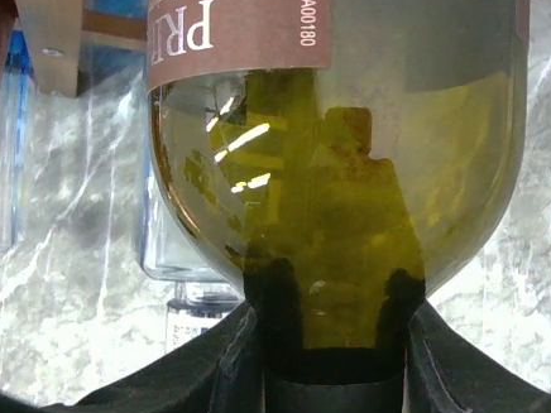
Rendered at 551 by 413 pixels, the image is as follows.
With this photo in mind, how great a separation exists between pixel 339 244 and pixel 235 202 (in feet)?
0.060

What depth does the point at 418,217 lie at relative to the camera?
8.4 centimetres

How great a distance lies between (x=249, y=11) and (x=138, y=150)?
26.6cm

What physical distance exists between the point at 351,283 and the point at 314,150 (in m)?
0.024

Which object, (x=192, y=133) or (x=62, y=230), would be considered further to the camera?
(x=62, y=230)

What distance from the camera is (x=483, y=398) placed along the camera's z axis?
0.067 meters

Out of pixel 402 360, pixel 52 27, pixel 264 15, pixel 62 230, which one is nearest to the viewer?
pixel 264 15

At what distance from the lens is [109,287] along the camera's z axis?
0.343 m

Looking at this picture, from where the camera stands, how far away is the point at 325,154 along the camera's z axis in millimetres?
82

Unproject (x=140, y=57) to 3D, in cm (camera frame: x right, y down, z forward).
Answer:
(-7.7, -8.7, 33.9)

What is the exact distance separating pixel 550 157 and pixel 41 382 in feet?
1.077

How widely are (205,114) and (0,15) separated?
14.3 centimetres

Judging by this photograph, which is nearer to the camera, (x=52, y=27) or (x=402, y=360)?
(x=402, y=360)

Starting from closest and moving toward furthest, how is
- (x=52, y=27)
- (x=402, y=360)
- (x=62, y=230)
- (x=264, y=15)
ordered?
(x=264, y=15) < (x=402, y=360) < (x=52, y=27) < (x=62, y=230)

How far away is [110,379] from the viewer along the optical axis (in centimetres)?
34.0

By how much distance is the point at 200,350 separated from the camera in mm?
97

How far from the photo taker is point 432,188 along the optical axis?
0.274 ft

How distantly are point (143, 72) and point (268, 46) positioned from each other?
0.280m

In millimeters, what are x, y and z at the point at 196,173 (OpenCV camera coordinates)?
(-13, -5, 95)

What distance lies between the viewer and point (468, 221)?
8.8 cm

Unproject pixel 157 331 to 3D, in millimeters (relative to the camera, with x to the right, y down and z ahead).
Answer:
(-66, 72, 325)

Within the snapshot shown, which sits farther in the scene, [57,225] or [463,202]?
[57,225]

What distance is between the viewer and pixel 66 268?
0.359m
